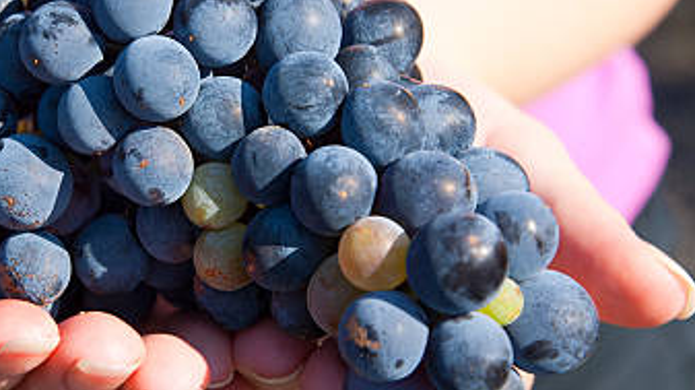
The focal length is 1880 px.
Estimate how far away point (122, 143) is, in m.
0.314
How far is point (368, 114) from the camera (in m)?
0.308
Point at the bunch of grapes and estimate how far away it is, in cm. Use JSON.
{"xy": [196, 135], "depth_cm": 31.7}
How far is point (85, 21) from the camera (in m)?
0.315
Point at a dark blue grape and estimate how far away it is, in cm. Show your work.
Pixel: (456, 263)
Edge pixels: (427, 306), (489, 221)
Span in pixels = sqrt((489 - 427)^2 + (306 - 221)^2) = 105 px
Physical span ≈ 1.6 cm
Depth = focal length * physical span / span in pixels = 1880 * 1.6 / 105 = 28.6 cm
